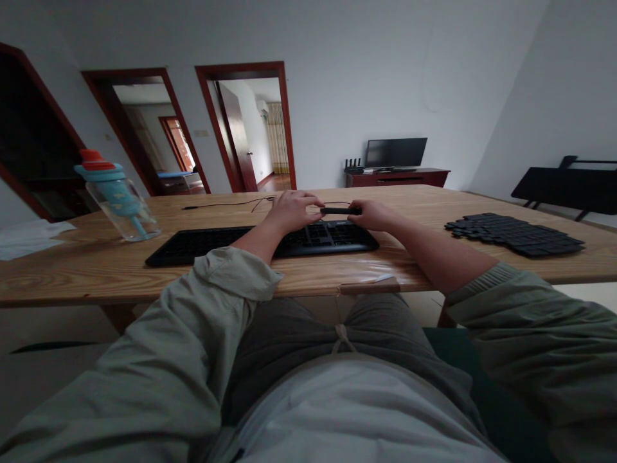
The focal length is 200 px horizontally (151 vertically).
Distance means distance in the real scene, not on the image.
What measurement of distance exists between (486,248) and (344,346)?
14.18 inches

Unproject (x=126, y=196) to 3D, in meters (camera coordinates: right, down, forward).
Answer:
(-0.384, -0.096, 0.411)

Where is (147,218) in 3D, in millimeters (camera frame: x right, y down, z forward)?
(-366, -39, 445)

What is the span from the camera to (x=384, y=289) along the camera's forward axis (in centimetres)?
28.8

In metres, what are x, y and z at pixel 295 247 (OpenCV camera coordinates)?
(-0.025, 0.039, 0.377)

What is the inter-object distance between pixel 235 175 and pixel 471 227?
2.917m

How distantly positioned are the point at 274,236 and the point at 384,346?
1.185 ft

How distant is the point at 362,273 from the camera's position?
1.015ft

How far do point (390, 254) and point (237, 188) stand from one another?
9.446 feet

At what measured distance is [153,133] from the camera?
5.251 m

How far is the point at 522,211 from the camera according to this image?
20.91 inches

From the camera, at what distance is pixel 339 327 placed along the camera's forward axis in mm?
455

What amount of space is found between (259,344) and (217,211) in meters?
0.501

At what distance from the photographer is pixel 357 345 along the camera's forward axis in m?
0.395

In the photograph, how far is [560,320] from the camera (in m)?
0.183

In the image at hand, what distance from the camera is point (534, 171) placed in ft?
6.401

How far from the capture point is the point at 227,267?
9.22 inches

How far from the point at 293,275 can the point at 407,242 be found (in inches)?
7.46
